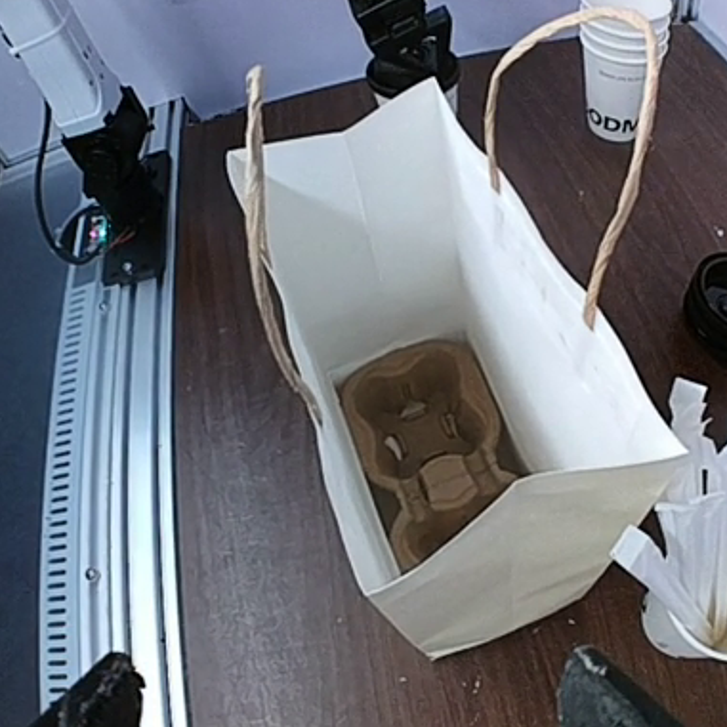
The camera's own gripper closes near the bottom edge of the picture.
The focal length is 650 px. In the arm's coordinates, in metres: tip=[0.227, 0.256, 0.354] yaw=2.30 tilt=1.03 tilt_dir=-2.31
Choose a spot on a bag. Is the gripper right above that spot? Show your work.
Bag: at (394, 235)
Spot straight below the gripper: (442, 722)
Offset right in the picture ≈ 0.000 m
Offset up in the picture ≈ 0.244 m
Picture right, in the arm's axes = (cos(yaw), sin(yaw)) = (cos(2.30), sin(2.30)) = (-0.666, 0.746)
Picture up, in the arm's axes = (-sin(yaw), cos(yaw)) = (-0.746, -0.666)
Move = offset right × picture right + offset up × picture up = 0.000 × (-0.666, 0.746) + 0.244 × (-0.746, -0.666) = (-0.182, -0.163) m
Target = tip + move = (0.227, 0.256) + (-0.182, -0.163) = (0.045, 0.093) m
Distance to move = √((-0.182)² + (-0.163)²) = 0.244 m
Lined up (within 0.02 m)? 0.244 ≥ 0.02, so no
